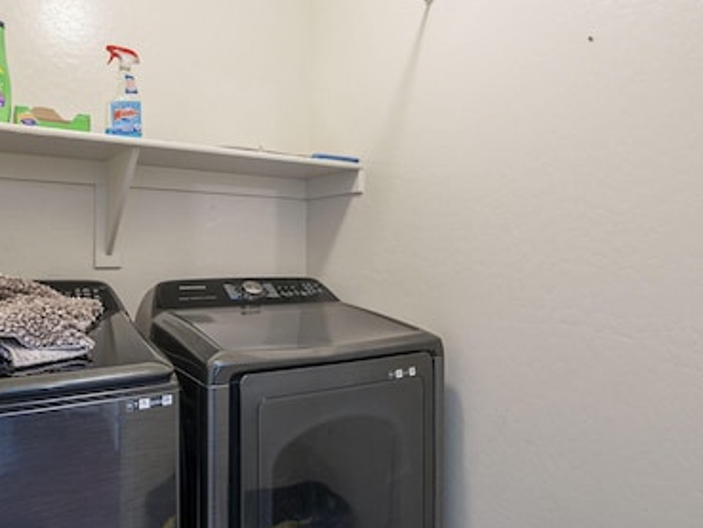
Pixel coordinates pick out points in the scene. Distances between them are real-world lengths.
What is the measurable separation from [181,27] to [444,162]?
1.19 metres

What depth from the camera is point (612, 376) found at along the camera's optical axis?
1202 mm

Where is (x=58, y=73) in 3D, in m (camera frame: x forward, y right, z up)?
(1.65, -1.01, 0.66)

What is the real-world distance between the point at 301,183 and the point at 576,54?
1.24m

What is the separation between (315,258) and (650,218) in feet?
4.39

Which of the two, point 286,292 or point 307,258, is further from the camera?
point 307,258

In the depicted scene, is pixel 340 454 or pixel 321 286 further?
pixel 321 286

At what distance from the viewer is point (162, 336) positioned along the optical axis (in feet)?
4.50

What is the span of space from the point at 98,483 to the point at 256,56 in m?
1.78

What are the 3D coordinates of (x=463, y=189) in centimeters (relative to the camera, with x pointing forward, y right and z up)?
(154, 34, 23)

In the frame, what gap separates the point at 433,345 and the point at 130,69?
4.15 feet

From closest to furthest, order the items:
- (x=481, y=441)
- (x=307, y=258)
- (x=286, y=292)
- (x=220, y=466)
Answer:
(x=220, y=466) < (x=481, y=441) < (x=286, y=292) < (x=307, y=258)

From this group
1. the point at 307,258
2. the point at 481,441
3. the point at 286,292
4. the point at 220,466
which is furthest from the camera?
the point at 307,258

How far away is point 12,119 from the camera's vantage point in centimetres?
135

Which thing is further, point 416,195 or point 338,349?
point 416,195

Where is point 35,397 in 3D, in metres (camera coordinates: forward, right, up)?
(0.83, -0.54, -0.23)

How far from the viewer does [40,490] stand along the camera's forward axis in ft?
2.71

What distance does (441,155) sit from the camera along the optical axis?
1.60m

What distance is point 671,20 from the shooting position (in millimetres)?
1080

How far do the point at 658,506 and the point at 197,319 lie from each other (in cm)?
121

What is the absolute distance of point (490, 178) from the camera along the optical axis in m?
1.46

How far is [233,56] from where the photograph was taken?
205 centimetres

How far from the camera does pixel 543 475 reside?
1338mm
